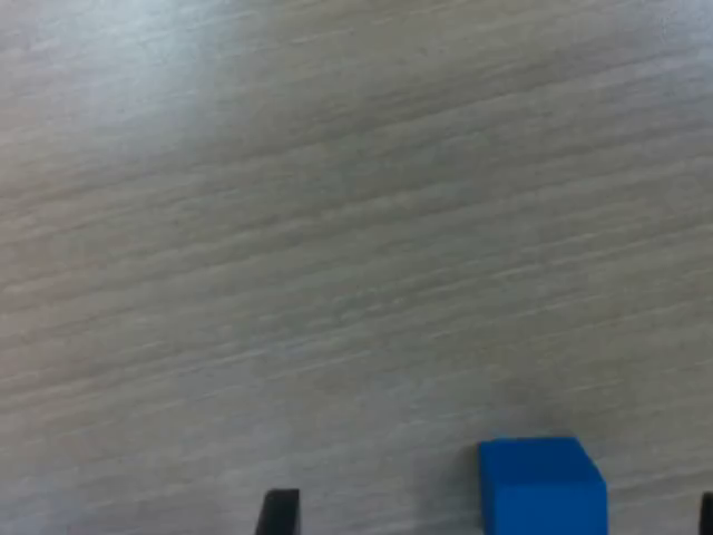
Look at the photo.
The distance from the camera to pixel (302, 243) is 17.2 cm.
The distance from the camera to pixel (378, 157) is 16.8 cm.
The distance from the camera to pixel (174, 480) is 18.2 cm.
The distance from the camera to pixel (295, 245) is 17.2 cm.
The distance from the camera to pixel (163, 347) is 17.6 cm.
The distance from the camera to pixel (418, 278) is 17.3 cm.
